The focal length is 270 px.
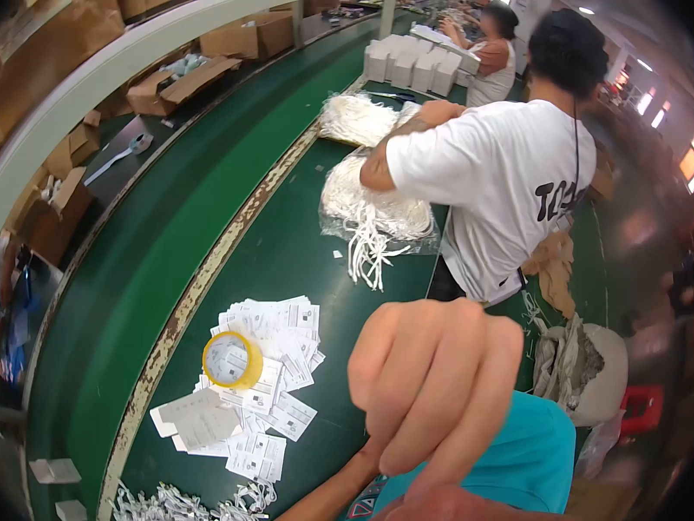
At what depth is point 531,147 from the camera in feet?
1.143

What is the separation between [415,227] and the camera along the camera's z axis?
55.8cm

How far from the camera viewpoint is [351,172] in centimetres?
57.6

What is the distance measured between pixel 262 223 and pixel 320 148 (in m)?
0.274

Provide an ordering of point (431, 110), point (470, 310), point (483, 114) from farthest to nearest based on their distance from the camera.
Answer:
point (431, 110), point (483, 114), point (470, 310)

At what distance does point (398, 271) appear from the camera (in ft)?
1.751

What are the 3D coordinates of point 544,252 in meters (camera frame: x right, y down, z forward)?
(1.158, -0.040, 1.243)

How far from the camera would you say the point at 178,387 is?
1.237 ft

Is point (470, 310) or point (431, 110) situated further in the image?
point (431, 110)

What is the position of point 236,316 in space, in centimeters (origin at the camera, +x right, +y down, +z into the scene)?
(-20.3, 10.5, 45.4)

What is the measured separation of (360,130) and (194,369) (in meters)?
0.662

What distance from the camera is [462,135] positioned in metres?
0.375

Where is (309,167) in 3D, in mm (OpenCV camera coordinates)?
(-93, -231, 634)

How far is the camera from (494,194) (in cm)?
44.3

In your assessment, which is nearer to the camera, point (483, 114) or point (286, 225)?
point (483, 114)

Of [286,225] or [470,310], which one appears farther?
[286,225]

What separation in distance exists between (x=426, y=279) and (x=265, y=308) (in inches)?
12.86

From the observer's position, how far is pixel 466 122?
0.370 metres

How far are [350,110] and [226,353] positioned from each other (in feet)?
2.077

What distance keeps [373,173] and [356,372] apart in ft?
1.252

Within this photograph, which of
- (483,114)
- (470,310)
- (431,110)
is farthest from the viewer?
(431,110)

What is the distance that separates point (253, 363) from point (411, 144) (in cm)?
43.4

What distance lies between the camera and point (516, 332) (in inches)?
4.34
